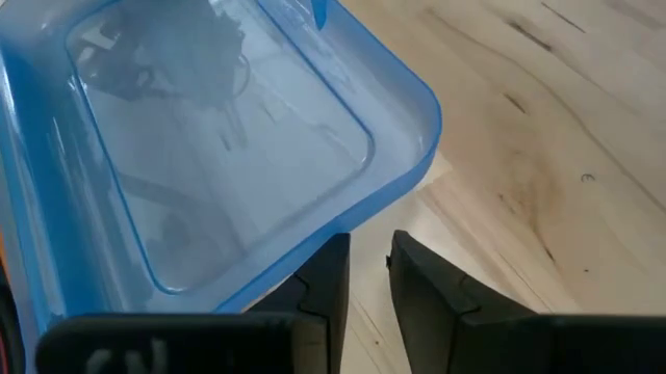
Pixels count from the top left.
<question>Could you check if the point at (545, 310) is closer to the camera than 3 inches?
a: Yes
b: No</question>
<answer>b</answer>
<question>How much distance separates the camera from the point at (373, 266)?
a: 6 inches
b: 3 inches
c: 10 inches</question>
<answer>a</answer>
<question>Order the point at (457, 135) and the point at (561, 273) by distance to the camera: which is closest?
a: the point at (561, 273)
b: the point at (457, 135)</question>
<answer>a</answer>
<question>What is the depth value of the point at (485, 235)?
a: 3 inches
b: 6 inches</question>
<answer>b</answer>
<question>distance camera the point at (461, 171)
a: 34 inches
b: 11 inches
c: 19 inches
d: 6 inches</question>
<answer>d</answer>
<question>Distance from camera to the point at (487, 248): does it exceed 3.5 inches?
a: No
b: Yes</question>
<answer>b</answer>
<question>dist the point at (373, 266) to the point at (485, 235)?
a: 3 inches
b: 2 inches</question>
<answer>b</answer>
